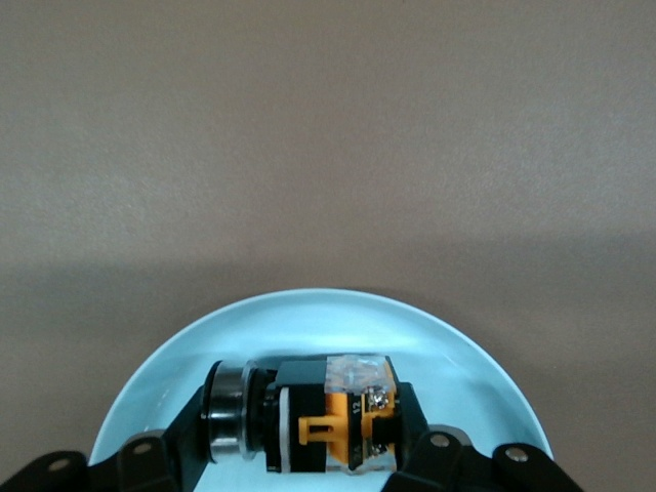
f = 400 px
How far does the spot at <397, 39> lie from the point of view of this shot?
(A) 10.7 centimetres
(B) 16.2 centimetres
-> B
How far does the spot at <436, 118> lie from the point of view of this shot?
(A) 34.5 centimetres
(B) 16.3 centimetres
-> B
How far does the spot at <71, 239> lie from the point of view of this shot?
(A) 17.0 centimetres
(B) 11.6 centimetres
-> A
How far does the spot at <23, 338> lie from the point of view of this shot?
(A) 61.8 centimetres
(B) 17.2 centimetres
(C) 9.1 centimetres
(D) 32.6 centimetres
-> B
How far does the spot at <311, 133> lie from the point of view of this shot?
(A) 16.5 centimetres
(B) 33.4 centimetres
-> A
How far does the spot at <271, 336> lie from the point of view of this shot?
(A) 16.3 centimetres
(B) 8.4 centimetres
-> A
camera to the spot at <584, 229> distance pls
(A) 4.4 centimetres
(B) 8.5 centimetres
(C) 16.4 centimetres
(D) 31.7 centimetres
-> C
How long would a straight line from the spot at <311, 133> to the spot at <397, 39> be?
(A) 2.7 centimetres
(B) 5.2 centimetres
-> B
